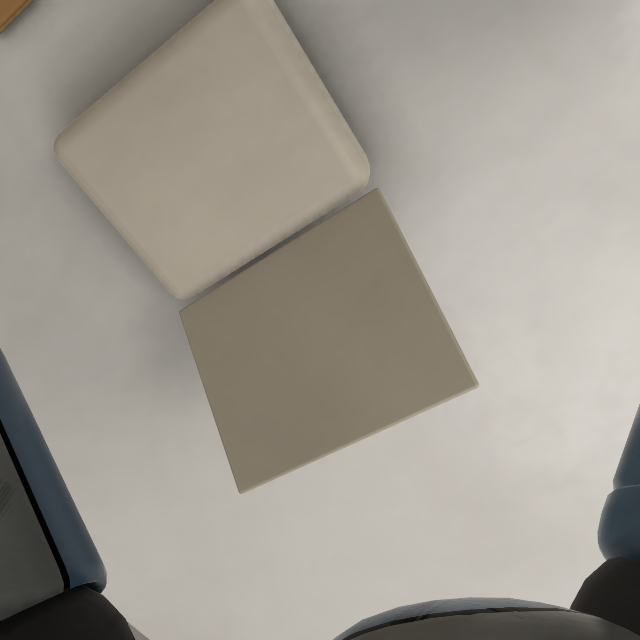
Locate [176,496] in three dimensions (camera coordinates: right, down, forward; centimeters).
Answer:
(-14.3, 17.5, 51.2)

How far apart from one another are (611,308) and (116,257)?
376mm

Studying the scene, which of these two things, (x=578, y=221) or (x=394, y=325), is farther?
(x=578, y=221)

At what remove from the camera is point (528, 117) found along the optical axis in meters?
0.327

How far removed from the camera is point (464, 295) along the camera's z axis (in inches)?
15.26

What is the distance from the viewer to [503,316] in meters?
0.393

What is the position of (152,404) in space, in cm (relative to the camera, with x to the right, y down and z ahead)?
(-15.0, 7.5, 45.9)

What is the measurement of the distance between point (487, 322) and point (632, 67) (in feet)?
0.612

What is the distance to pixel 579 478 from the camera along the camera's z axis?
0.461m

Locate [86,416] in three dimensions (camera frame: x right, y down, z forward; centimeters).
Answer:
(-21.4, 8.9, 47.2)

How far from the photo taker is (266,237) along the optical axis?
12.85 inches

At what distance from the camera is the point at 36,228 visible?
15.31 inches

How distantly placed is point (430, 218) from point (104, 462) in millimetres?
379

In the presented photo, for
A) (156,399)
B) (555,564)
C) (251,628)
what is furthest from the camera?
(251,628)

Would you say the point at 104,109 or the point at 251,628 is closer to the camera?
the point at 104,109

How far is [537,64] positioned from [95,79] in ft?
0.920

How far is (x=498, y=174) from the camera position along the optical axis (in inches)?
13.59

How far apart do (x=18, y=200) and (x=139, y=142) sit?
0.457ft

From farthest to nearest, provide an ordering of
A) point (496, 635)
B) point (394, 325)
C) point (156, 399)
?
point (156, 399) → point (394, 325) → point (496, 635)

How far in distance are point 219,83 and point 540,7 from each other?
0.192m

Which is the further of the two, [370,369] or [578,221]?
[578,221]

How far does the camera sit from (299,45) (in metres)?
0.303

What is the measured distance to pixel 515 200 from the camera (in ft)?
1.155
